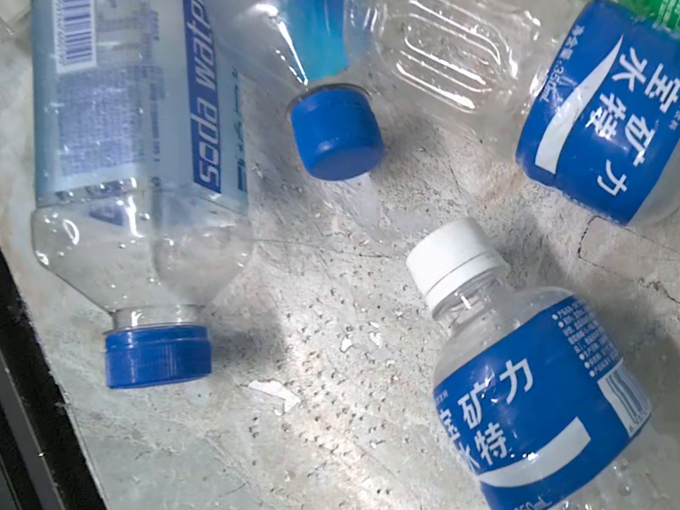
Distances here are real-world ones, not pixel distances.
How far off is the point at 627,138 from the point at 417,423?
13.4 centimetres

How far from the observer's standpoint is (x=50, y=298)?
290mm

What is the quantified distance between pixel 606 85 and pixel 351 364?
0.477 feet

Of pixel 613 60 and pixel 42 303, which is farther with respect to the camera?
pixel 42 303

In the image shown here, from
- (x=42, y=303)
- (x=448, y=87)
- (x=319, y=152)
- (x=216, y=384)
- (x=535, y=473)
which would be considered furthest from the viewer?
(x=42, y=303)

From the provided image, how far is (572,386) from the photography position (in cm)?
14.1

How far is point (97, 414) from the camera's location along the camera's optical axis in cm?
27.2

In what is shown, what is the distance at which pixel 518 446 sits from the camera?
143 millimetres

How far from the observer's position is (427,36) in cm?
17.5

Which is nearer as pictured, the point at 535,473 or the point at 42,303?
the point at 535,473

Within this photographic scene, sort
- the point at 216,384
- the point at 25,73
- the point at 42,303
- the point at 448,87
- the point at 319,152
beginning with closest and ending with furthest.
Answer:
1. the point at 448,87
2. the point at 319,152
3. the point at 216,384
4. the point at 42,303
5. the point at 25,73

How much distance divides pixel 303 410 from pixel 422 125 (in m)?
0.125

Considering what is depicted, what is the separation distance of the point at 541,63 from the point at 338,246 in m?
0.117

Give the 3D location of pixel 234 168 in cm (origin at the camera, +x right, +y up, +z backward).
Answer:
(-3.8, 3.2, -24.1)

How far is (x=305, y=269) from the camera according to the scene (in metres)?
0.246

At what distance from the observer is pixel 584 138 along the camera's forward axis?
0.502ft

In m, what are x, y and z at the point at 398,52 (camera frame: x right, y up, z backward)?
(0.021, 0.063, -0.182)

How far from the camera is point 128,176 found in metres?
0.212

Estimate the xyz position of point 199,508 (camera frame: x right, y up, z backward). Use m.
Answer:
(-0.054, -0.099, -0.249)

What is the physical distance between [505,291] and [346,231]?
0.296 ft

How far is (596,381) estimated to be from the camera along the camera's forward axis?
0.141 meters

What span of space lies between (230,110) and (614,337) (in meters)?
0.179

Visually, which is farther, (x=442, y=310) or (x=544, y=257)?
(x=544, y=257)
